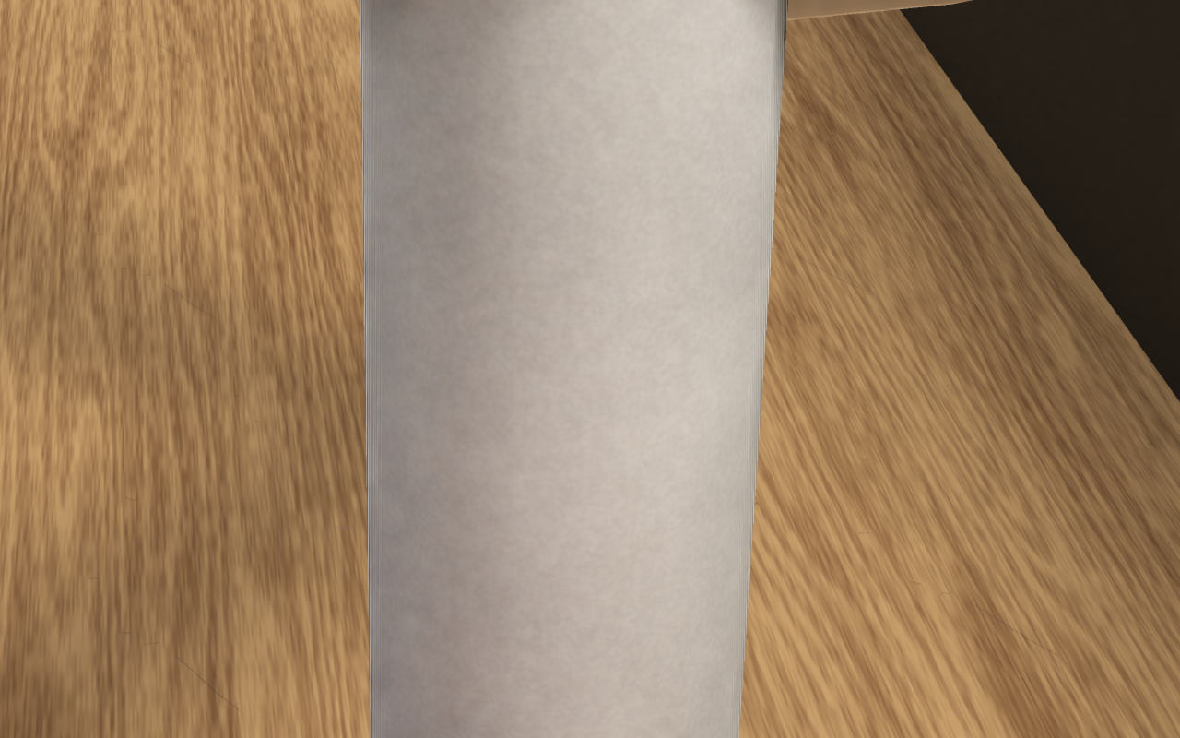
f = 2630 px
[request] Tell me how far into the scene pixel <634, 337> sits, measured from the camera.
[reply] around 303 millimetres
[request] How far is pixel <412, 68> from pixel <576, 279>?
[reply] around 30 millimetres
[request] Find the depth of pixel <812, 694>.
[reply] around 779 millimetres
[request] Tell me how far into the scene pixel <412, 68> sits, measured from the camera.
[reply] around 295 millimetres
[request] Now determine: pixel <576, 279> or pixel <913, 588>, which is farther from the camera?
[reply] pixel <913, 588>
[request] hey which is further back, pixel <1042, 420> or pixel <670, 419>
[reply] pixel <1042, 420>
